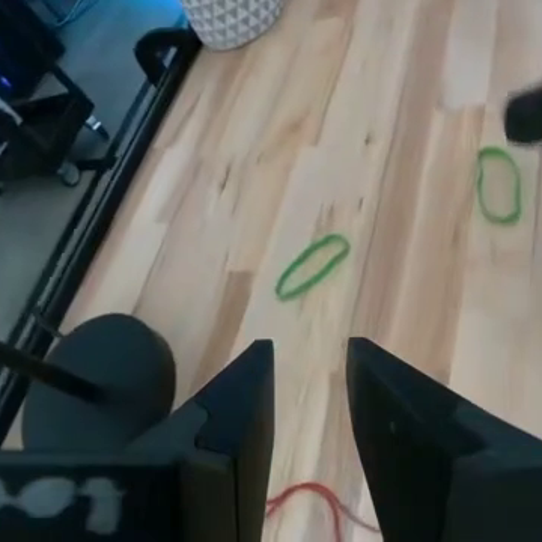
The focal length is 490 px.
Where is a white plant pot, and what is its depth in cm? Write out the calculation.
Pixel: (222, 32)
Opposite edges: (191, 24), (271, 24)
Apparent size = 271 - 191 = 80 px
Real size ≈ 10.9 cm
Distance from the camera = focal length × real size / apparent size = 490 × 10.9 / 80 = 66.8 cm
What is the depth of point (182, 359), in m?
0.43
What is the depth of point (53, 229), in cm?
218.9
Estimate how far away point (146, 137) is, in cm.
63.4
